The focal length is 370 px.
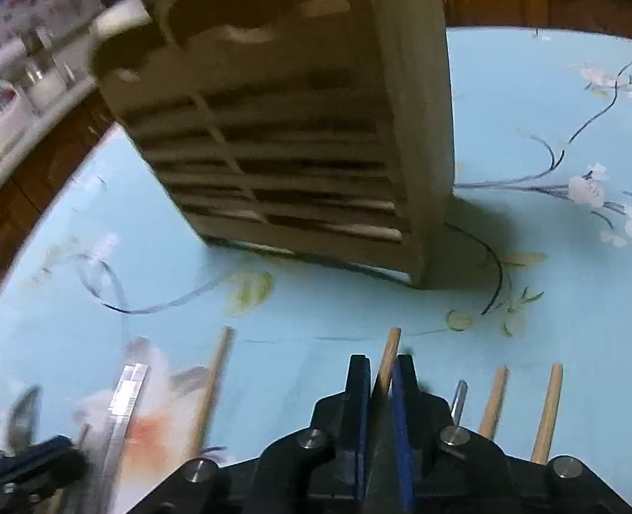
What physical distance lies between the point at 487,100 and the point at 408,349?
200mm

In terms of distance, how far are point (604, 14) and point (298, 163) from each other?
810mm

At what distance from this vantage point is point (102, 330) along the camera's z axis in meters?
0.206

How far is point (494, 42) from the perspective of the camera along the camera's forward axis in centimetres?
30.0

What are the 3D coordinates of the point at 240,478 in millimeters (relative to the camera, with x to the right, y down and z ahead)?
(-19, 49, 72)

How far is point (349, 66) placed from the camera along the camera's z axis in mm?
91

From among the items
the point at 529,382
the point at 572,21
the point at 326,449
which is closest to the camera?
the point at 326,449

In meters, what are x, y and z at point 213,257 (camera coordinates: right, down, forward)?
(-0.060, 0.000, 0.212)

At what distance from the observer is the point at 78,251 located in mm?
285

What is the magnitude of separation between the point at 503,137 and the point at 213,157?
169 mm

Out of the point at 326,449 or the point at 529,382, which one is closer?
the point at 326,449

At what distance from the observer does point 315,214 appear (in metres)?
0.153

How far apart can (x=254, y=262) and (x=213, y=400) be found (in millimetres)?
76

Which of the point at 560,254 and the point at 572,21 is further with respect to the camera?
the point at 572,21

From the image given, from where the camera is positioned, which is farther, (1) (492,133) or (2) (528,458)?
(1) (492,133)

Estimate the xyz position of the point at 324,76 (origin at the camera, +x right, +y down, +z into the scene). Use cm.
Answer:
(0.1, -5.1, 9.7)

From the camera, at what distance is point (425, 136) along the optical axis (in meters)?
0.120

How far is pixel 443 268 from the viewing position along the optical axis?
15.6 cm

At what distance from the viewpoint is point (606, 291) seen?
0.119 metres

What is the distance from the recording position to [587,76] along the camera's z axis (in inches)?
8.85

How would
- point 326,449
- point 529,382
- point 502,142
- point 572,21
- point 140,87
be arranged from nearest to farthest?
1. point 326,449
2. point 529,382
3. point 140,87
4. point 502,142
5. point 572,21

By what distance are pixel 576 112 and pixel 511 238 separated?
0.138m

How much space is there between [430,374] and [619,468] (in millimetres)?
81
